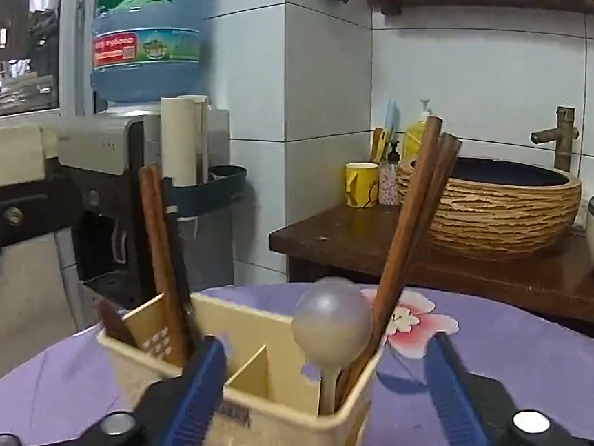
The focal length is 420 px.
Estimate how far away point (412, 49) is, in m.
1.071
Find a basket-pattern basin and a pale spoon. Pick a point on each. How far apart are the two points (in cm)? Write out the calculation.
Basket-pattern basin: at (491, 210), depth ~ 65.8 cm
Pale spoon: at (332, 318), depth ~ 18.7 cm
Gap across the image ~ 27.8 cm
Depth gap = 65.8 - 18.7 = 47.1 cm
Total distance = sqrt(gap across the image**2 + depth gap**2) = sqrt(27.8**2 + 47.1**2) = 54.7 cm
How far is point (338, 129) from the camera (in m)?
1.046
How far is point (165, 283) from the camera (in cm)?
24.8
